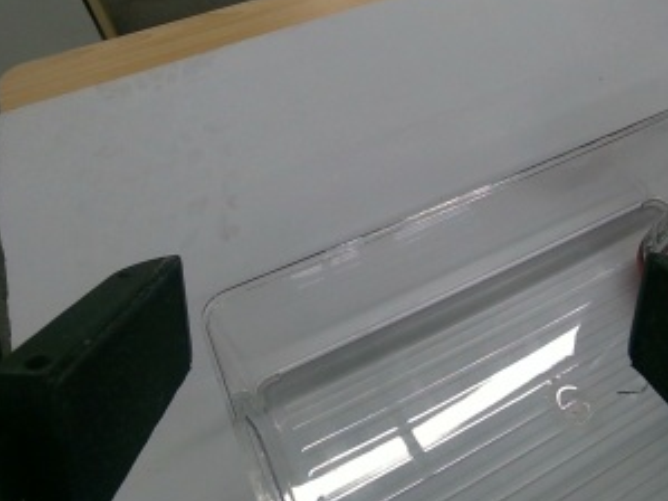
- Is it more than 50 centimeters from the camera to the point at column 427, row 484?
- No
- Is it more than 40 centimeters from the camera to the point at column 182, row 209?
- No
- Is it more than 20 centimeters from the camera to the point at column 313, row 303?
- Yes
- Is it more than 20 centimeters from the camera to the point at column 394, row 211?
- Yes
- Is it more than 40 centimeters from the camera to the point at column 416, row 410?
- No
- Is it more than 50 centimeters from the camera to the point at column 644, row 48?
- No
